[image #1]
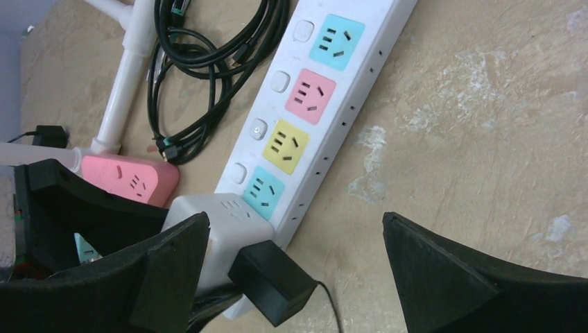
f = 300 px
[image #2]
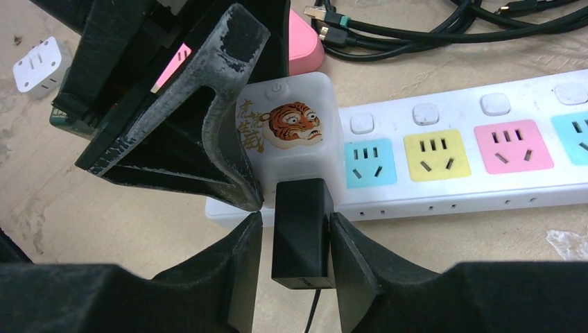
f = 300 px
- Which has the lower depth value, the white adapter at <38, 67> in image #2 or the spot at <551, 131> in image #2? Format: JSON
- {"value": "spot at <551, 131> in image #2"}
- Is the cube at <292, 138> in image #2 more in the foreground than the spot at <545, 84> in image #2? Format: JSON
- {"value": true}
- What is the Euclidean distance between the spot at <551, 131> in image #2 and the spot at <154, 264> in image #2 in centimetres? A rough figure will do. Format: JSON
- {"value_cm": 30}
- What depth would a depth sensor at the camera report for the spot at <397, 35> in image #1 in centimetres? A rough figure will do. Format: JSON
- {"value_cm": 21}
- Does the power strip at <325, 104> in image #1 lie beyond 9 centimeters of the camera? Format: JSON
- {"value": true}
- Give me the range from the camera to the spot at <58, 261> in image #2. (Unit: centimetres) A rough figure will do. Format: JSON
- {"value_cm": 28}
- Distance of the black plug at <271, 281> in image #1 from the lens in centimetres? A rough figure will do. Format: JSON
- {"value_cm": 19}
